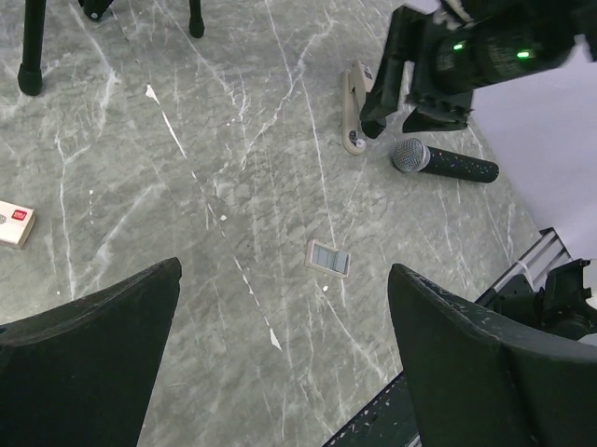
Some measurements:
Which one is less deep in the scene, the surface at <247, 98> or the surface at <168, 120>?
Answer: the surface at <168, 120>
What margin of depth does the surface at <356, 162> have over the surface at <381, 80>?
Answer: 139 mm
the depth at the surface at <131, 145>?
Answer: 372 mm
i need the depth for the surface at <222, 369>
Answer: 342 mm
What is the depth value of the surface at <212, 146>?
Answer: 418 mm
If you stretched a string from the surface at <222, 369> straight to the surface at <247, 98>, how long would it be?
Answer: 324 mm
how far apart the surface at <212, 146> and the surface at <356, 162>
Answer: 210 mm
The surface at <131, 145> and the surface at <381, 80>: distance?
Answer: 269 mm
